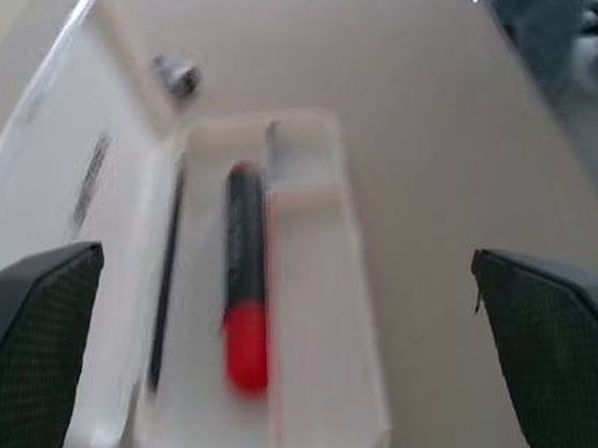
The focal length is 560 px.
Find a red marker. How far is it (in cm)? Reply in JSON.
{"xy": [244, 308], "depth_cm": 22.1}
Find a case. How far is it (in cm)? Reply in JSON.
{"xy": [94, 142], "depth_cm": 25.1}
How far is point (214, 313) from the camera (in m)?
0.234
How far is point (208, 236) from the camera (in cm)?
26.6
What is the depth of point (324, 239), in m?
0.251
